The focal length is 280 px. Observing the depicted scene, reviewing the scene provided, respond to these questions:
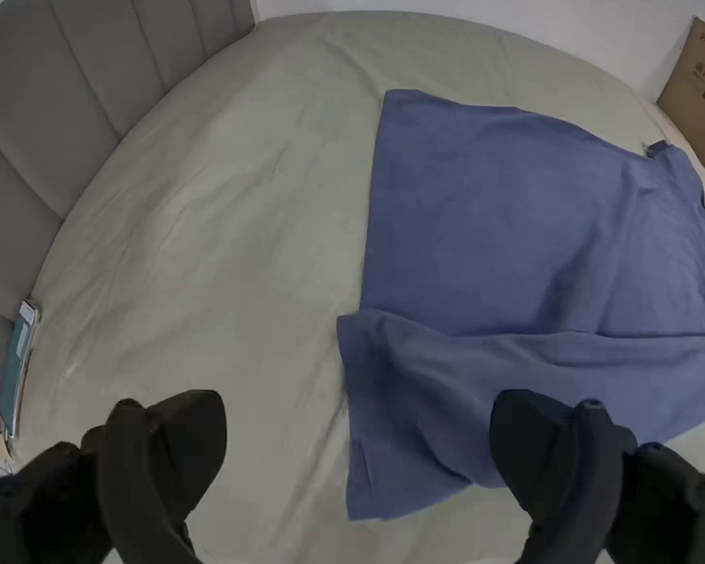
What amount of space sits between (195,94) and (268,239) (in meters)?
0.356

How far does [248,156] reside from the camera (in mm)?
241

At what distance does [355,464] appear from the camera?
134 mm

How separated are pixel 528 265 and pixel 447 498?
169mm

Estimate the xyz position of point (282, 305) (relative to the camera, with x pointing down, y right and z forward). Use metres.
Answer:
(0.016, -0.046, 0.176)

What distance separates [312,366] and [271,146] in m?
0.212

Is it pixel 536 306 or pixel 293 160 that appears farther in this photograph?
pixel 293 160

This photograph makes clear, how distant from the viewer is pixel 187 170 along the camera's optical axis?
241 millimetres

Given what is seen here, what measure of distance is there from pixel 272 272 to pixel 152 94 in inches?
18.66

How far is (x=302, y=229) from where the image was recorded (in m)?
0.201

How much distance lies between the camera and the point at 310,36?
1.371ft

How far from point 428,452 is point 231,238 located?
0.201 m

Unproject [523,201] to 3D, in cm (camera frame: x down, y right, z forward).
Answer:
(-7.0, 15.1, 20.6)

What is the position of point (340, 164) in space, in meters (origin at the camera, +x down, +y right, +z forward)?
(-0.103, -0.011, 0.228)

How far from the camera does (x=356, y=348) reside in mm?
163

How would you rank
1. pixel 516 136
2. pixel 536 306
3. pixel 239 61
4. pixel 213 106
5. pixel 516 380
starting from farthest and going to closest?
pixel 239 61 → pixel 213 106 → pixel 516 136 → pixel 536 306 → pixel 516 380

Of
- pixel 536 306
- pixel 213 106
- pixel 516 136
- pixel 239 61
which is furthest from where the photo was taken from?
pixel 239 61

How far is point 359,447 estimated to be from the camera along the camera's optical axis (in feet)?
0.454

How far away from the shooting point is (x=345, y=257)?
0.189 m

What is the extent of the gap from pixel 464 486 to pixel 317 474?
0.280 feet

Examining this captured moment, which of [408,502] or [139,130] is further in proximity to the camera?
[139,130]

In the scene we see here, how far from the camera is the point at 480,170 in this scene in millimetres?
222

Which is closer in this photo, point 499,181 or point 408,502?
point 408,502
